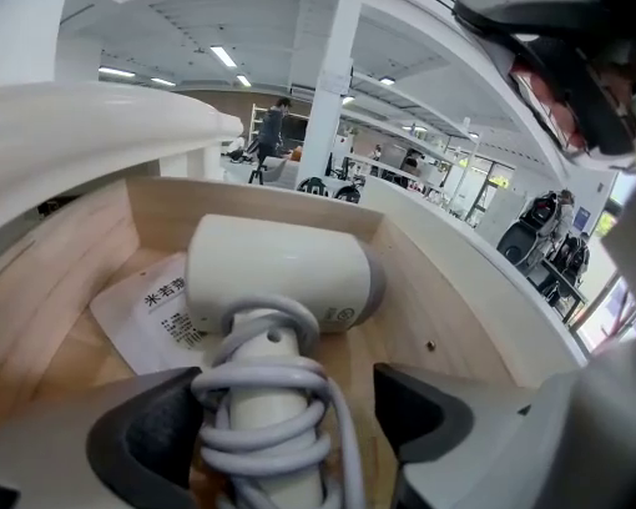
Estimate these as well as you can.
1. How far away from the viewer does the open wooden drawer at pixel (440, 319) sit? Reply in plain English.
Its depth is about 0.108m.
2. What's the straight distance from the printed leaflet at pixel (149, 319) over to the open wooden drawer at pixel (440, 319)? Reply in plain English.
~0.190m
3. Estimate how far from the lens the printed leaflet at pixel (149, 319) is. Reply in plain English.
Depth: 0.088m.
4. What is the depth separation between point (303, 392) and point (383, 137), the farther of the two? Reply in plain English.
2.163m more distance.
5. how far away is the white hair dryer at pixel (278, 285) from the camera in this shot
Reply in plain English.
0.093m or so.
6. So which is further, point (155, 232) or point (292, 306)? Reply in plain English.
Point (155, 232) is the more distant one.
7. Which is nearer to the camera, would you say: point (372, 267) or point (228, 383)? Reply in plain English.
The nearer one is point (228, 383).
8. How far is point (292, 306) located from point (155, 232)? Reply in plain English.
My estimate is 0.156m.
